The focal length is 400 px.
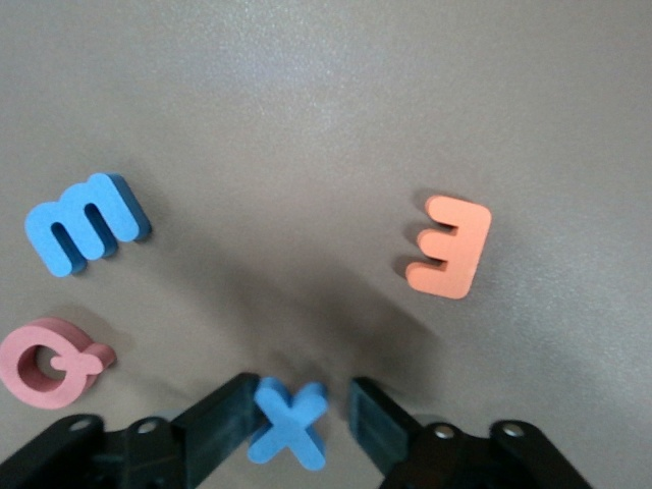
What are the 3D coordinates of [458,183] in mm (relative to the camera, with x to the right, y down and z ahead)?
(43, -21, 130)

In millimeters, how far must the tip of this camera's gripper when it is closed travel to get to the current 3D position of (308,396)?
26

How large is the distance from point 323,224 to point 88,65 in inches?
3.63

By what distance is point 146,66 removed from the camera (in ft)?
0.415

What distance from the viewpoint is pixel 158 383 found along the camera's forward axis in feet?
0.491

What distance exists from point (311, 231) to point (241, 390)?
6.2 centimetres

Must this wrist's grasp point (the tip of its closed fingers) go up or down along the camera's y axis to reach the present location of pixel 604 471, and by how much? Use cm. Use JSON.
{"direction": "down", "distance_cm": 2.2}

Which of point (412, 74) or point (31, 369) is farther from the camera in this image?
point (31, 369)

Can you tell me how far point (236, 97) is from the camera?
0.418 feet

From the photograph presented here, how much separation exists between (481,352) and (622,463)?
0.234 ft

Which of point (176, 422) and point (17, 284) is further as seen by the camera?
point (17, 284)

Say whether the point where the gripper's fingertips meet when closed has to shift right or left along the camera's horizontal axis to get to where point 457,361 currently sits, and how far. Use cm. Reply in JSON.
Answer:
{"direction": "right", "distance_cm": 5.7}

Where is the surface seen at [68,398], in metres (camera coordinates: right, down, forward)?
(-0.096, 0.055, 0.144)

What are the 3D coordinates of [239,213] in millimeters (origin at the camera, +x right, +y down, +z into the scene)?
(-31, -12, 135)

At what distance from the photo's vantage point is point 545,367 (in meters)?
0.142

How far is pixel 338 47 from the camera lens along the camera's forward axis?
0.404 ft

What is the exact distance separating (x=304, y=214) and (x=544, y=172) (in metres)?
0.080

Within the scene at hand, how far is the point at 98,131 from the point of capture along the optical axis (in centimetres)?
13.1

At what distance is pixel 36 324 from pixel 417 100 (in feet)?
0.504

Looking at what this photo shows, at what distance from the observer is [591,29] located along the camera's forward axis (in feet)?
0.392

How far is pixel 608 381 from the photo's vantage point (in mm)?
142

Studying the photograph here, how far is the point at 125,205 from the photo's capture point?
0.129 m

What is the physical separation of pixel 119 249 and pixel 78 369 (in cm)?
4.6

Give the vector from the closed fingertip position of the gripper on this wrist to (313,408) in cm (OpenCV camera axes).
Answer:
(0.5, -0.6, -2.4)
